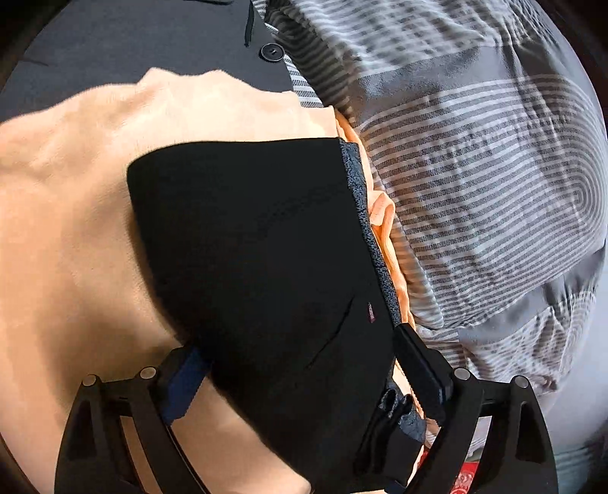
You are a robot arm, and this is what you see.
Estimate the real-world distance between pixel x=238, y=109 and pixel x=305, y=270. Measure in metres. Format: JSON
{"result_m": 0.108}

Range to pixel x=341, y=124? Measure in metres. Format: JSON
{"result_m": 0.244}

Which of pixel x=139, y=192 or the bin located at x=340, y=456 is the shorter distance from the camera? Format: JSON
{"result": null}

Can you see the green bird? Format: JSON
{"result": false}

